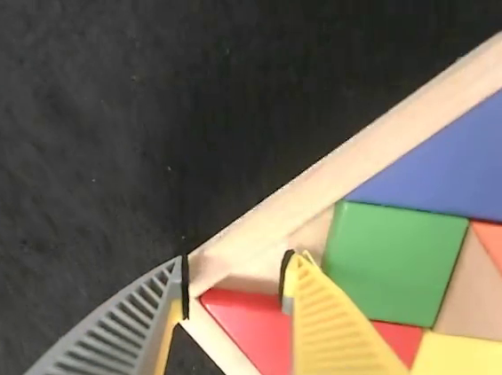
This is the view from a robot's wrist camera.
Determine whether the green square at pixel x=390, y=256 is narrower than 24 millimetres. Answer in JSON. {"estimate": false}
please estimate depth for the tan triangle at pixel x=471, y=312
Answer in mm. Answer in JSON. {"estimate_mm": 118}
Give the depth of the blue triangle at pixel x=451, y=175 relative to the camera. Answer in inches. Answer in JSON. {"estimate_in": 4.2}
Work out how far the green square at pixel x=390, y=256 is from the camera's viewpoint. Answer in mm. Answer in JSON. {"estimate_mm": 114}
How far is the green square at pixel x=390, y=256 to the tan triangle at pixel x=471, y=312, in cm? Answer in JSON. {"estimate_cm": 3.1}
